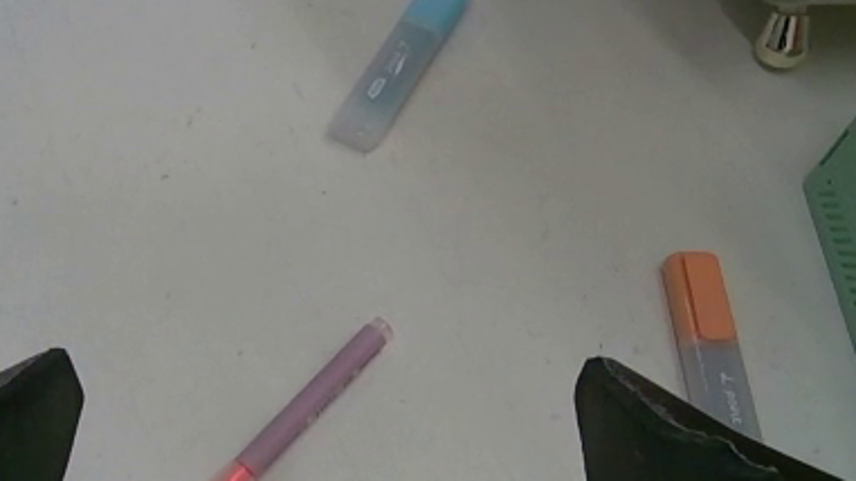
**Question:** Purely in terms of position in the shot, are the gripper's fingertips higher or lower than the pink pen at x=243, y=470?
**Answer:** The gripper's fingertips are higher in the shot.

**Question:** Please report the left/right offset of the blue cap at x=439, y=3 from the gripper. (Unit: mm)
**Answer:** Best guess: 43 mm right.

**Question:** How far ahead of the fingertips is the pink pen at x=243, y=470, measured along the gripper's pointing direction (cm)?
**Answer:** 6.8 cm.

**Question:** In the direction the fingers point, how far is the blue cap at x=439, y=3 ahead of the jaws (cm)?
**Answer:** Around 30.2 cm forward.

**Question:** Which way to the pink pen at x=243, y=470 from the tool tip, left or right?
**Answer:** That's left.

